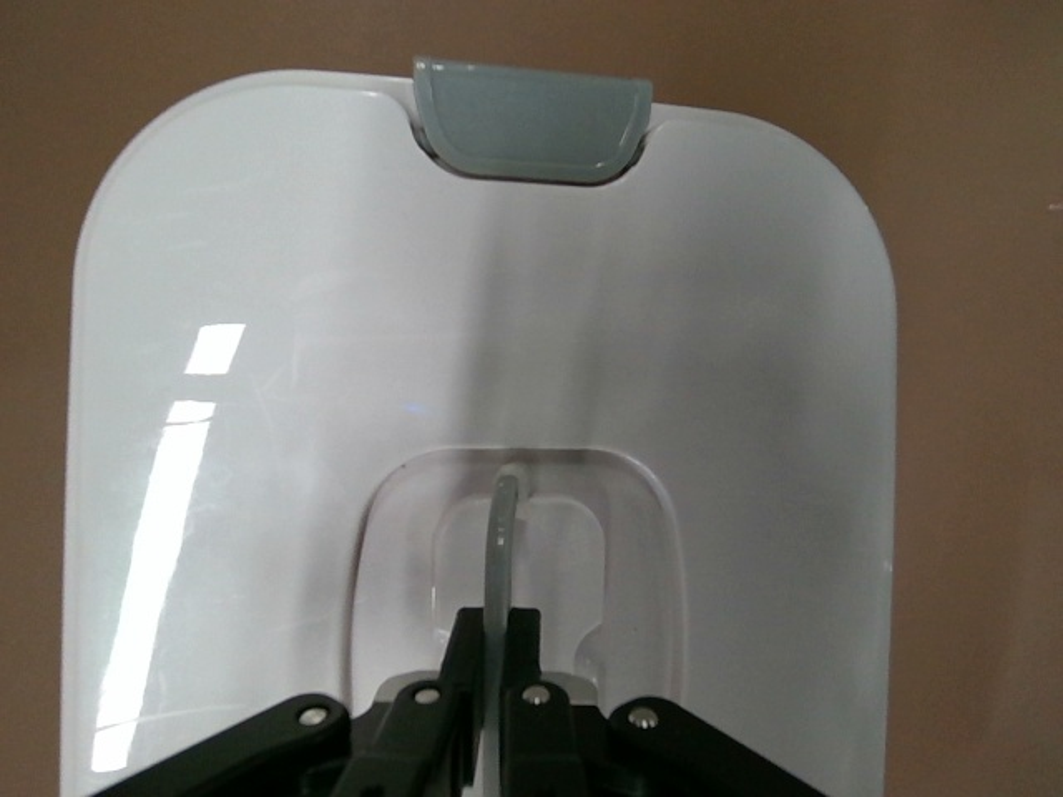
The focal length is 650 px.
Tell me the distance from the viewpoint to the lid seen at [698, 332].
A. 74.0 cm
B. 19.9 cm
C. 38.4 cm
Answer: B. 19.9 cm
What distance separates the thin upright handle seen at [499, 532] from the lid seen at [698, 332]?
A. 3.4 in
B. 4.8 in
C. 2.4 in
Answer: A. 3.4 in
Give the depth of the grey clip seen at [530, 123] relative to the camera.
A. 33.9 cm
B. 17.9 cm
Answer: B. 17.9 cm
